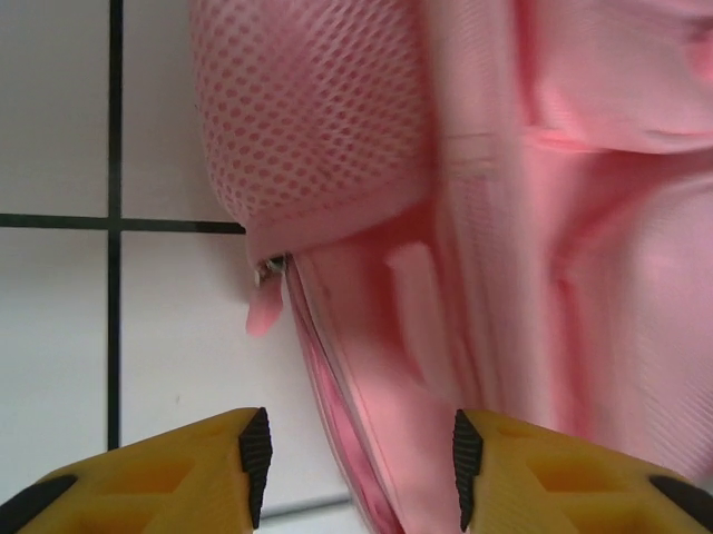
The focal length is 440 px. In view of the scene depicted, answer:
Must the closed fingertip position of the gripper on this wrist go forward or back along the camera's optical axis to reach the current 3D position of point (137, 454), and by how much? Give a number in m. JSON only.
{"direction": "back", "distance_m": 0.023}

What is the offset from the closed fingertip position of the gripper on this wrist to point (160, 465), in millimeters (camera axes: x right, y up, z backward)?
(-33, 2, 23)

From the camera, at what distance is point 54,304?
0.130m

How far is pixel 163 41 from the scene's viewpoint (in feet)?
0.468

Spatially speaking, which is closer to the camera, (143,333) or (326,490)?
(143,333)

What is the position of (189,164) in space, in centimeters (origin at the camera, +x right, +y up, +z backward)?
(-5.4, 3.5, -14.5)

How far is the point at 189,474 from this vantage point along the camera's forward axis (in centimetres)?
6.5

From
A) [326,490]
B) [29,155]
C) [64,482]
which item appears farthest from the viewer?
[326,490]

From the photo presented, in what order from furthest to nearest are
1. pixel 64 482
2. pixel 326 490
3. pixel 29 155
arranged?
pixel 326 490, pixel 29 155, pixel 64 482

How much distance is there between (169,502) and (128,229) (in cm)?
10.2

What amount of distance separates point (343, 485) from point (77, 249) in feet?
0.396

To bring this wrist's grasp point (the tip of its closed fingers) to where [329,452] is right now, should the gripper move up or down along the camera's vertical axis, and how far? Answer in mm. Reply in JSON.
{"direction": "down", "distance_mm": 32}

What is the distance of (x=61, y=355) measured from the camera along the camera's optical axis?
0.427 feet

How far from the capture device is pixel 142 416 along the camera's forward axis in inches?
5.42

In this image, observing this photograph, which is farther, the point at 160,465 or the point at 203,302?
the point at 203,302

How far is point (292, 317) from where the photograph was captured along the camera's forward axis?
6.14 inches

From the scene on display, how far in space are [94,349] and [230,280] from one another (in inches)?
1.79

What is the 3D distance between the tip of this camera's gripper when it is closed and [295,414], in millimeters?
68

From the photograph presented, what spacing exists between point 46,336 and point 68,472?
8.0cm

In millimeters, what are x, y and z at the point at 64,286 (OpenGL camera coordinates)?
(-87, -5, -131)

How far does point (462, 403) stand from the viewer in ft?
0.385

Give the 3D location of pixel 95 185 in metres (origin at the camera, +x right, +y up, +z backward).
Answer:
(-0.080, 0.026, -0.134)

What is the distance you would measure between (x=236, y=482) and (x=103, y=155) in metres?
0.112

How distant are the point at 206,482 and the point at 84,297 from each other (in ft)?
0.313

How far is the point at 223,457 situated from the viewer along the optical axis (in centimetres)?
6.9

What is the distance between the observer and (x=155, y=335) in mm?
140

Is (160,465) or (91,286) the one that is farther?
(91,286)
